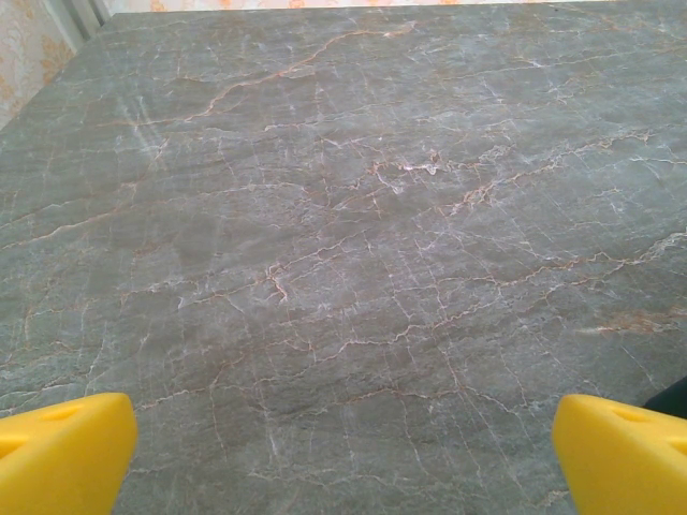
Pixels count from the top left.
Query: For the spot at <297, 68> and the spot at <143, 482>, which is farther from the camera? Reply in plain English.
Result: The spot at <297, 68>, I'd say.
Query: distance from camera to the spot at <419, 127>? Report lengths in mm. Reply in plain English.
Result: It's 263 mm away.
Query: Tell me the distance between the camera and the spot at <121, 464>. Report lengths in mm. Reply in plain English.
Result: Its depth is about 90 mm.
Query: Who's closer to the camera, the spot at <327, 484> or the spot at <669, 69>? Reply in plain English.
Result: Looks like the spot at <327, 484>.
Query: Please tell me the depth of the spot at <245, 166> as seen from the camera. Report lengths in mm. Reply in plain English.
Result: About 252 mm from the camera.
